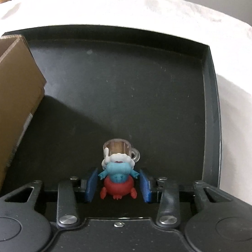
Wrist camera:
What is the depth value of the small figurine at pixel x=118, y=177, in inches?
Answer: Around 5.0 inches.
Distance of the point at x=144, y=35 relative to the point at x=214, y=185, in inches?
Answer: About 9.5 inches, straight-line.
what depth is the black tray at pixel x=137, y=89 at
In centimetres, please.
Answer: The black tray at pixel x=137, y=89 sits about 22.8 centimetres away.
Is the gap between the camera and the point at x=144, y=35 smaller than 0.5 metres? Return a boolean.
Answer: true
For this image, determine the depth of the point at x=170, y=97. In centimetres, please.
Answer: It's about 22.5 centimetres away.
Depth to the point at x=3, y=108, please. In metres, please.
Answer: It's 0.136 metres away.
